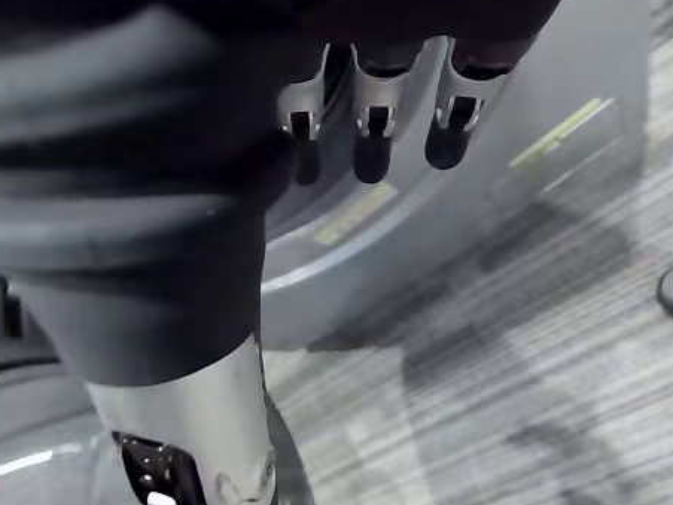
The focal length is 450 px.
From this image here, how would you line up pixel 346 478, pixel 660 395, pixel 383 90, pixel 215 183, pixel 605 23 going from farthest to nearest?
pixel 346 478 > pixel 660 395 > pixel 605 23 > pixel 383 90 > pixel 215 183

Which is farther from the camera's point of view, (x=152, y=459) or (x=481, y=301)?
(x=481, y=301)

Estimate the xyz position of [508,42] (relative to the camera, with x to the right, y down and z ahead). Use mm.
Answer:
(38, -46, 104)

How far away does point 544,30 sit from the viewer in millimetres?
297

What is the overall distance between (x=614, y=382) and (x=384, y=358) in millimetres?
293

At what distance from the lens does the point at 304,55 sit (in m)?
0.062

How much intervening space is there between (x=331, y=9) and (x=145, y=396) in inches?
2.47

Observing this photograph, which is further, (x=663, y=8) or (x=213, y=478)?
(x=663, y=8)

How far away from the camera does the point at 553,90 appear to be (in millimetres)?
345

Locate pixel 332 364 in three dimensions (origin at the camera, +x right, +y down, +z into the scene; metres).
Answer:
(-0.007, 0.182, 0.721)

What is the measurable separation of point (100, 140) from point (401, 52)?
0.104 meters

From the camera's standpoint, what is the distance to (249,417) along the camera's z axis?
0.246 ft

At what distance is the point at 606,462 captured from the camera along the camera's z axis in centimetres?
50.8

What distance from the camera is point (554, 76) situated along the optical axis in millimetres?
335

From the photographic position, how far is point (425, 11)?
78mm

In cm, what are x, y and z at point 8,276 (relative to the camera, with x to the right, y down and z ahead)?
(-4.4, 0.3, 5.9)

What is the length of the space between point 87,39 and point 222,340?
42 mm

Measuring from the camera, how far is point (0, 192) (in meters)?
0.053

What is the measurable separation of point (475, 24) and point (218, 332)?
0.073 meters

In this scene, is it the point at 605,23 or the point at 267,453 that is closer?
the point at 267,453

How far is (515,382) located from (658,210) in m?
0.261

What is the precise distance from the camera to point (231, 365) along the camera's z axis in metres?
0.071

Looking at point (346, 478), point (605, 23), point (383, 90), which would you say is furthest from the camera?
point (346, 478)
